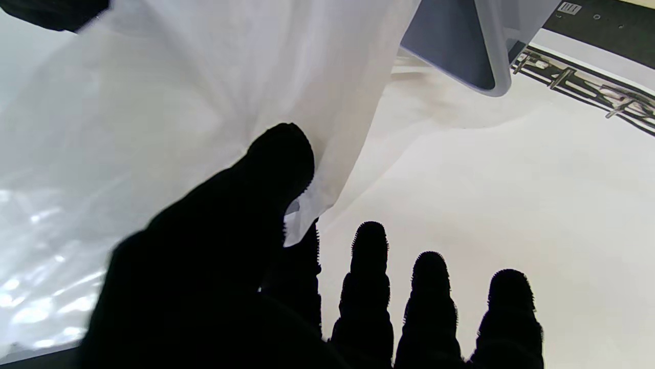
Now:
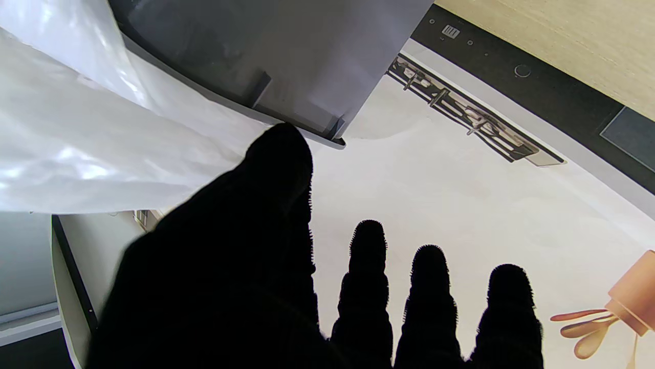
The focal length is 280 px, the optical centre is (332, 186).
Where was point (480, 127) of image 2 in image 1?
[624, 108]
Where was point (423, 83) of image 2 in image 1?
[539, 64]
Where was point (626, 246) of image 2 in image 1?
out of view
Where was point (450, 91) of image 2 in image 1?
[576, 70]
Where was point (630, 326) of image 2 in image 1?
out of view
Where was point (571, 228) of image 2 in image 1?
out of view
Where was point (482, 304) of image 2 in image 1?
[654, 334]
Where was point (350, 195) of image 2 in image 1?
[453, 191]
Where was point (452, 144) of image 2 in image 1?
[587, 129]
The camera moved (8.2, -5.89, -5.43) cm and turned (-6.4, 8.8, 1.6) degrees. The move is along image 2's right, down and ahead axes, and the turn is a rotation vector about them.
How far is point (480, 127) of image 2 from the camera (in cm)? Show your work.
Match in image 1: (624, 108)
Lens distortion: too large to triangulate
Depth by eye ≈ 45.4 cm
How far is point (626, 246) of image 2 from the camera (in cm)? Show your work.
Match in image 1: out of view, so can't triangulate
Depth by eye ≈ 37.3 cm
